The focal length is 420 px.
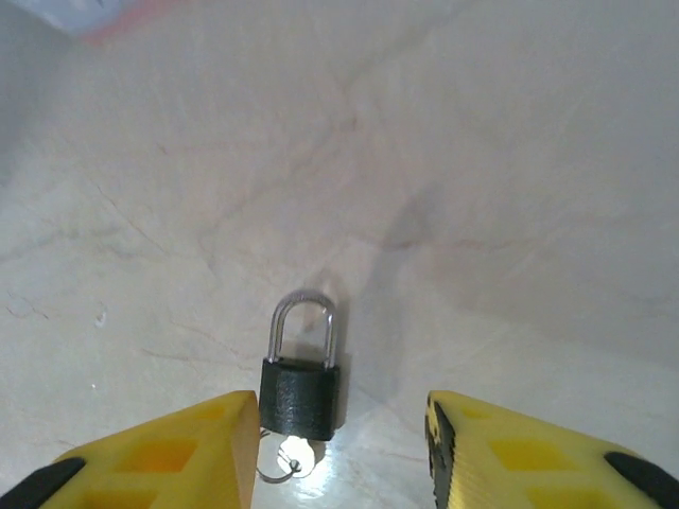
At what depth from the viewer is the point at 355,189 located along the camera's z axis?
170mm

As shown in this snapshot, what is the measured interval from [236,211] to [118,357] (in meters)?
0.098

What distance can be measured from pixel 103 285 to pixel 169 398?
0.068m

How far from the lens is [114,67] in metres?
0.214

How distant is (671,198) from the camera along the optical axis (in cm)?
13.5

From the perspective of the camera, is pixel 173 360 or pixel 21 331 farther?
pixel 21 331

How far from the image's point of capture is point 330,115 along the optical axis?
0.174 m

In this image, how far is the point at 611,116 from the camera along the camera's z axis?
14.1 cm

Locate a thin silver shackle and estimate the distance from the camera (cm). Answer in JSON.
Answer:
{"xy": [302, 323], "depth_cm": 17.6}

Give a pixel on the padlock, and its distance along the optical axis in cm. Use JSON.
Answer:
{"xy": [300, 398], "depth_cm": 16.3}

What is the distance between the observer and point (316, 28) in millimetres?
177

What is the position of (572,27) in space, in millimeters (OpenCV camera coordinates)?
(84, -81, 145)

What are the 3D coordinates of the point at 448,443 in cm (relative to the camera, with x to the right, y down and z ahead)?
(2.1, 3.4, 7.5)

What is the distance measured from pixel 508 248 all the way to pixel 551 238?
1.4 centimetres

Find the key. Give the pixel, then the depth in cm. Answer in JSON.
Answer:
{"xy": [292, 458], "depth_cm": 17.4}

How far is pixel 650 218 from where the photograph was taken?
0.137m

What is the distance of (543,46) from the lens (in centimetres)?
14.8

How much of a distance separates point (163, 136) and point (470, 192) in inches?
5.76

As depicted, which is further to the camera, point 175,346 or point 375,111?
point 175,346

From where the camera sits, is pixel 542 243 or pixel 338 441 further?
pixel 338 441
